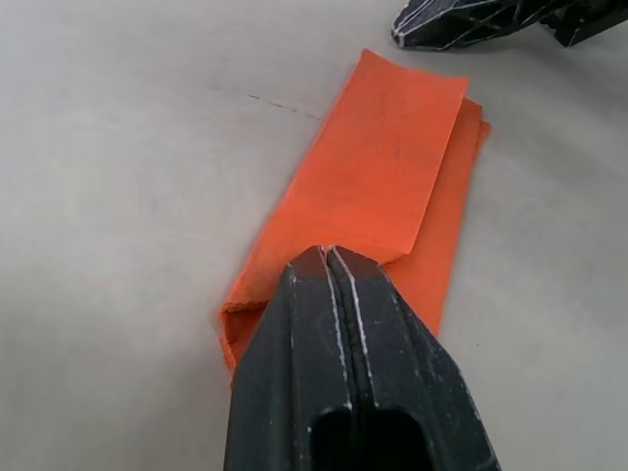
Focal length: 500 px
### how far is it the spot at (117,191) to the spot at (460,286)
[inches]
approx. 3.1 inches

### Is the spot at (117,191) further away from the camera than the spot at (195,396)?
yes

### Does the spot at (256,288) sit beyond the 9 inches mark from the camera?
no

### Estimate how far from the lens the spot at (250,320) is. [inches]
approx. 3.8 inches

### Report the depth value at the spot at (448,277). [inches]
approx. 4.4 inches

### Where along the depth axis is the spot at (366,47), counting from the camera, in inches?
approx. 6.3 inches

### What's the distance from my viewpoint to the spot at (460,286), in inches?
approx. 4.4 inches

### Can you estimate how far the spot at (250,320) is from the spot at (448,277), in inches?
approx. 1.8 inches

